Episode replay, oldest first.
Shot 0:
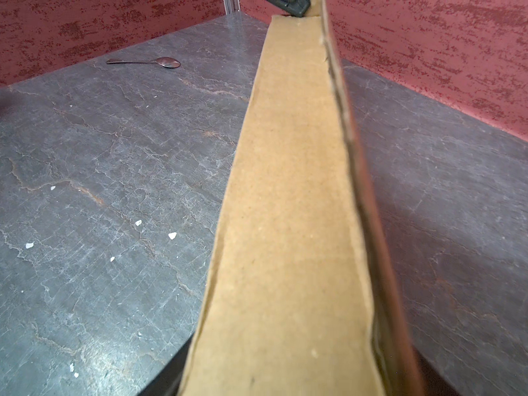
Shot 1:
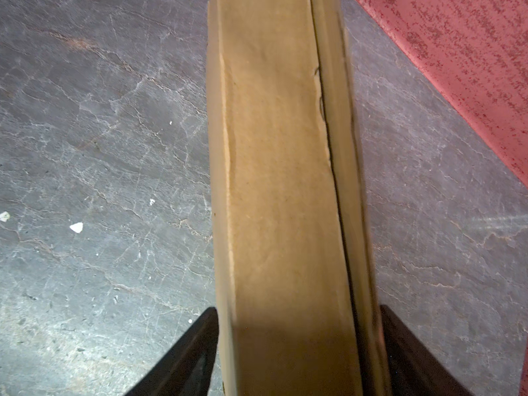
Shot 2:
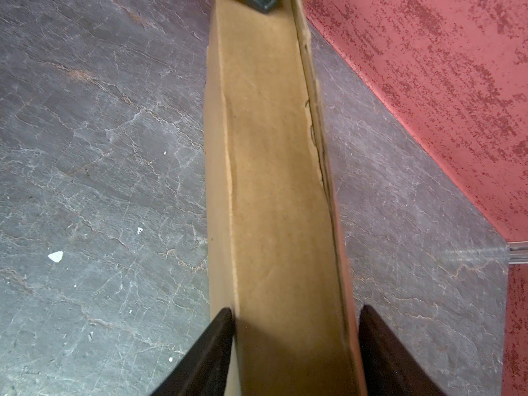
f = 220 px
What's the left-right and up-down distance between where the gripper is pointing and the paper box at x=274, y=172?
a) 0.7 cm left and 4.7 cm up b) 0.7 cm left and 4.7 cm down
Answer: a
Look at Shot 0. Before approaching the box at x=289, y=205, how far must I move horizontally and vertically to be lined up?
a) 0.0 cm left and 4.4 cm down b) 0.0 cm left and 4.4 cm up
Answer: b
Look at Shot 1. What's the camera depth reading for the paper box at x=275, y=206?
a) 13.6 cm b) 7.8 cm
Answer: b
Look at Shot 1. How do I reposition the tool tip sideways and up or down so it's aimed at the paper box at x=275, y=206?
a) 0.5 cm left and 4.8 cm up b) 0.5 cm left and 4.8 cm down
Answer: a
